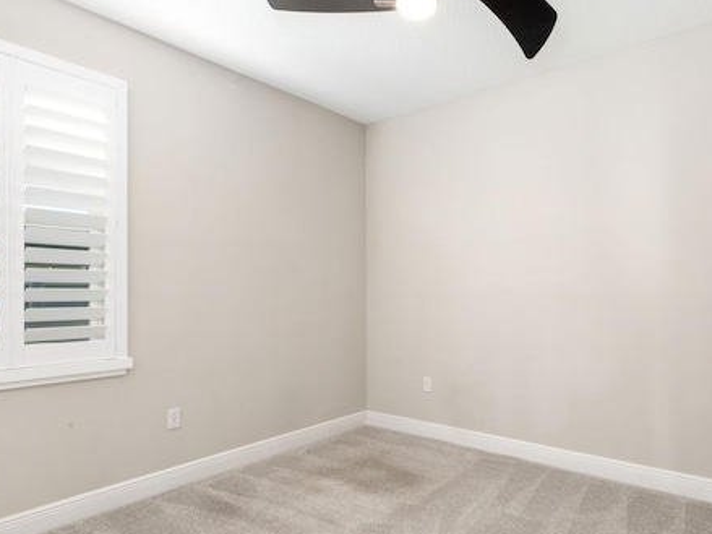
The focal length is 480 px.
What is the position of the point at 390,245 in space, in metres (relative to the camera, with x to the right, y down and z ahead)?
(0.29, -0.17, 3.98)

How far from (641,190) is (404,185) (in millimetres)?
1717

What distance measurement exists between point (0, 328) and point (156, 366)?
0.76 m

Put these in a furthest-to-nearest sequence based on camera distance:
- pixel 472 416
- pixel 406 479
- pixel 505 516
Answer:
pixel 472 416, pixel 406 479, pixel 505 516

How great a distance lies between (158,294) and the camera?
2.74 m

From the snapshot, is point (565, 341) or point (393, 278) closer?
point (565, 341)

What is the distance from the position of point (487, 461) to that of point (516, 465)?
0.19 meters

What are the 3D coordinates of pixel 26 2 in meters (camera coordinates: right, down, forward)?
(-1.52, -1.22, 2.35)

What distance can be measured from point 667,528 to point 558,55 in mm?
2643

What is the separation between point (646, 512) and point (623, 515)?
135 mm

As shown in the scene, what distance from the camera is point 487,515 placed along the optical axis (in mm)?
2354

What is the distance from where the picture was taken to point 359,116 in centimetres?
398

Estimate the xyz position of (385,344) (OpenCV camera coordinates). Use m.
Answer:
(0.25, 0.66, 3.98)

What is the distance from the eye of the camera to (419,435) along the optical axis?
3.68 m

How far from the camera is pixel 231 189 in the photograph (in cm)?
314

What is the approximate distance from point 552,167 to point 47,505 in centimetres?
337

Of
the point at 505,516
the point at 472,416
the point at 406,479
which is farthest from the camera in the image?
the point at 472,416

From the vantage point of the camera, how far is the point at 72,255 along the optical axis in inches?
95.4

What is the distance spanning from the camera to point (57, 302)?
2.37m

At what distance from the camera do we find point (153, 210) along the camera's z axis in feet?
9.03

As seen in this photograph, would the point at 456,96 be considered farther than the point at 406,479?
Yes

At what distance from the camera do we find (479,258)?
3.45 m

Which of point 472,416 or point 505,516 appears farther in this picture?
point 472,416
